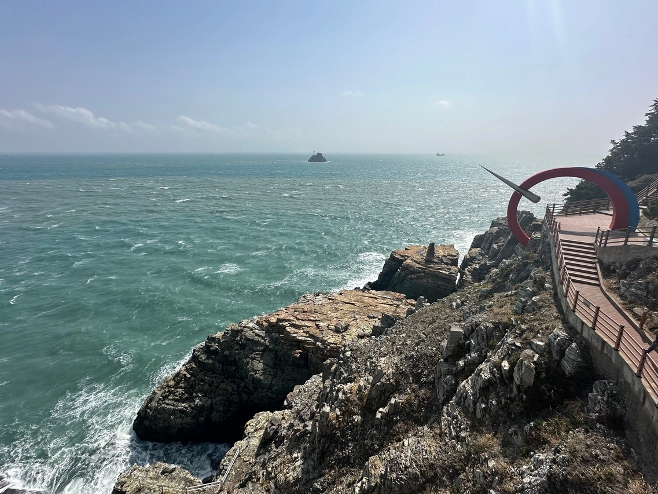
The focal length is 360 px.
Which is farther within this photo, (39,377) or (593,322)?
(39,377)

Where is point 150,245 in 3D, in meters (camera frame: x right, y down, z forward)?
(-30.19, -0.16, 60.38)

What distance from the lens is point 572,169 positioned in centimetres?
2399

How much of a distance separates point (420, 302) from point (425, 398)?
46.2ft

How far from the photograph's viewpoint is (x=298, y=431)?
16.5m

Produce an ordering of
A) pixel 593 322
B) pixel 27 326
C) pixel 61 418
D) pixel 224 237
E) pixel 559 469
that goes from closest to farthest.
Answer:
1. pixel 559 469
2. pixel 593 322
3. pixel 61 418
4. pixel 27 326
5. pixel 224 237

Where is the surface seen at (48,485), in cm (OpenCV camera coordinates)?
(-1705, 1445, 2164)

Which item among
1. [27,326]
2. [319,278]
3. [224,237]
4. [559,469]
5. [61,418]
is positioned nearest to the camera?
[559,469]

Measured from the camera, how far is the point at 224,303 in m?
41.0

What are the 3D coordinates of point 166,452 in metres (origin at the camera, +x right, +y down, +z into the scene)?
(-10.91, 13.74, 24.01)

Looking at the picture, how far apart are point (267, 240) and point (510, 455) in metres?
57.2

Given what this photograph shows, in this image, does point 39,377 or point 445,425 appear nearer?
point 445,425

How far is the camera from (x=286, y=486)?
14253 mm

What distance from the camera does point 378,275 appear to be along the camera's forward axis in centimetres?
4703

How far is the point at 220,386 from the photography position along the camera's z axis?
25760 mm

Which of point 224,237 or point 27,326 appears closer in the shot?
point 27,326

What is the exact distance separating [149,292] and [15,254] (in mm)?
28817

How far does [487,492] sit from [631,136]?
64426 millimetres

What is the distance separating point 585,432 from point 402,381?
22.5 feet

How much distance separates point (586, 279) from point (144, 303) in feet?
135

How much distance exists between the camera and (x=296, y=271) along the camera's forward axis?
165 ft

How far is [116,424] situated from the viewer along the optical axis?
25528mm

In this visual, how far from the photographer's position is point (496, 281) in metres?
23.5
